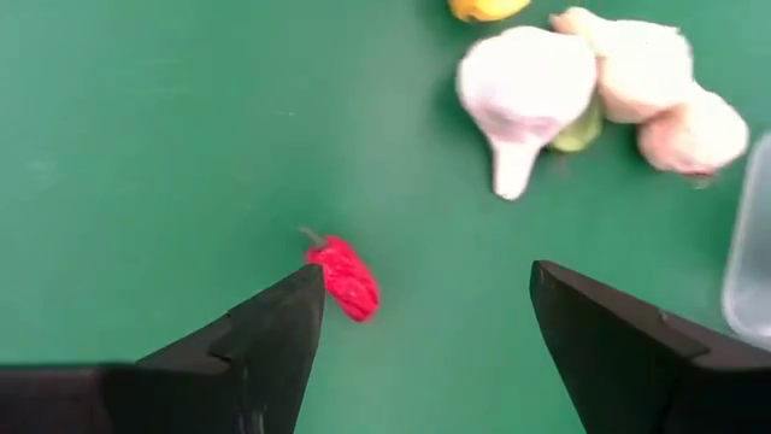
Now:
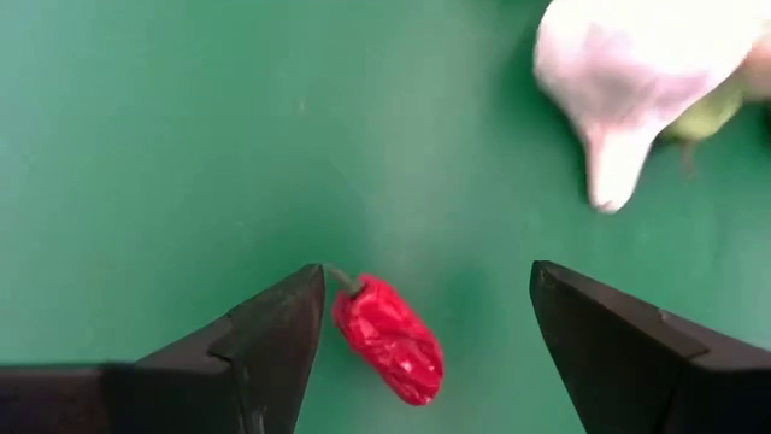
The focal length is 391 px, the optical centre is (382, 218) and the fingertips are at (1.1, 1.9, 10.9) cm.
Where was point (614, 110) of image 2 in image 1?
[505, 132]
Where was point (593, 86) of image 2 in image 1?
[488, 116]
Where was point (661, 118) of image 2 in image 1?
[538, 140]
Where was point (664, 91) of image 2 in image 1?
[532, 125]
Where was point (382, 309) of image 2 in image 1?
[339, 258]
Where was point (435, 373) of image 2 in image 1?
[372, 300]
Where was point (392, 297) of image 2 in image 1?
[346, 251]
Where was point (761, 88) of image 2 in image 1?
[616, 114]
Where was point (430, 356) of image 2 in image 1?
[369, 289]
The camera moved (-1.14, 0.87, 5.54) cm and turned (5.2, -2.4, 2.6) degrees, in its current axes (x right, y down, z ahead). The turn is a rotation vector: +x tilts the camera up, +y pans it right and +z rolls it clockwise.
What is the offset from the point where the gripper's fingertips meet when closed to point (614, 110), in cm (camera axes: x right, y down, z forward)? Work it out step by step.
In image 1: (505, 132)
Lens distortion: small
Corrected for the turn = (505, 132) rotated by (-5.2, 2.4, -2.6) degrees = (518, 162)
Parallax in x = 518 - 614 = -96 px
Pixels from centre = 518 - 382 = 136 px
Depth = (focal length * move right - pixels from centre * move ahead) / parallax = (391 * (-1.14) - 136 * 5.54) / (-96) = (-445.74 - 753.44) / (-96) = -1199.18 / (-96) = 12.5 cm
Right of the camera = (x - centre x) * depth / focal length = (614 - 382) * 12.5 / 391 = 7.4 cm
Down from the camera = (y - centre y) * depth / focal length = (110 - 218) * 12.5 / 391 = -3.5 cm
Offset = (right, down, depth) - fingertips = (7.4, -3.5, 12.5) - (1.1, 1.9, 10.9) = (6.3, -5.4, 1.6) cm
Between the fingers? no
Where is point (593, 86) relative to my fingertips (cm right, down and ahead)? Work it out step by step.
In image 1: (488, 116)
Lens distortion: small
Corrected for the turn = (488, 116) rotated by (-5.2, 2.4, -2.6) degrees = (500, 147)
Parallax in x = 500 - 593 = -93 px
Pixels from centre = 500 - 382 = 118 px
Depth = (focal length * move right - pixels from centre * move ahead) / parallax = (391 * (-1.14) - 118 * 5.54) / (-93) = (-445.74 - 653.72) / (-93) = -1099.46 / (-93) = 11.8 cm
Right of the camera = (x - centre x) * depth / focal length = (593 - 382) * 11.8 / 391 = 6.4 cm
Down from the camera = (y - centre y) * depth / focal length = (86 - 218) * 11.8 / 391 = -4.0 cm
Offset = (right, down, depth) - fingertips = (6.4, -4.0, 11.8) - (1.1, 1.9, 10.9) = (5.3, -5.9, 0.9) cm
Between the fingers? no
